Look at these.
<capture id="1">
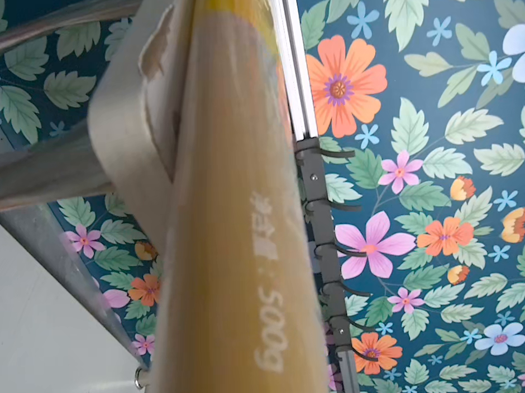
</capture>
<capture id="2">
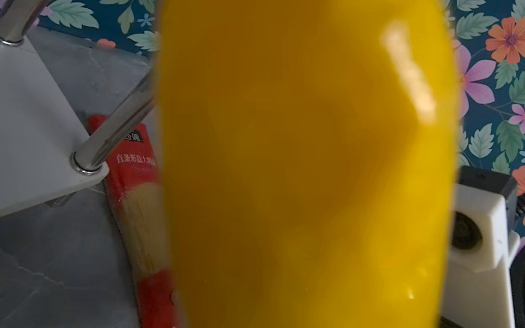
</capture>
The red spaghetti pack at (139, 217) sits 43.3cm from the camera.
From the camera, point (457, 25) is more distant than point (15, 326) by 27.5cm.
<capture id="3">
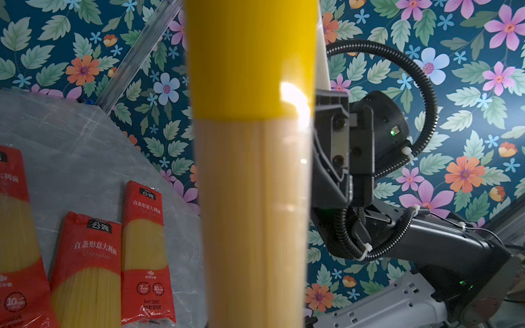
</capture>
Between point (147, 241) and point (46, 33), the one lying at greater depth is point (46, 33).
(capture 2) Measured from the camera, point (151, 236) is 43.0cm away.
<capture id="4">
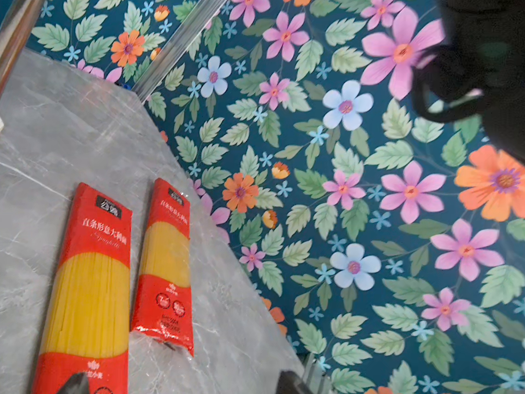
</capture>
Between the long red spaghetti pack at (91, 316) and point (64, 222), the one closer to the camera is the long red spaghetti pack at (91, 316).
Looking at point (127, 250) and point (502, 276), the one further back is point (502, 276).
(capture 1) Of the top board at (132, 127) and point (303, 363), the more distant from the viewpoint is the top board at (132, 127).
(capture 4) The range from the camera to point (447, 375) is 63.6cm.
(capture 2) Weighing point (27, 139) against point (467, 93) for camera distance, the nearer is point (27, 139).
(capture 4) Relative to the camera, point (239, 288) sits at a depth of 59.9cm.
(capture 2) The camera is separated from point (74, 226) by 40.6cm.
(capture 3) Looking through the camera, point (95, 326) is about 27.5cm away.
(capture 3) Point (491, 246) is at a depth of 30.1cm.
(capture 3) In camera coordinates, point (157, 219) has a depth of 49.8cm.
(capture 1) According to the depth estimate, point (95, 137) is 9.3cm from the camera.
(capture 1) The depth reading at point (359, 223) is 58.3cm.
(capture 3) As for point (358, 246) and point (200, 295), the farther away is point (200, 295).
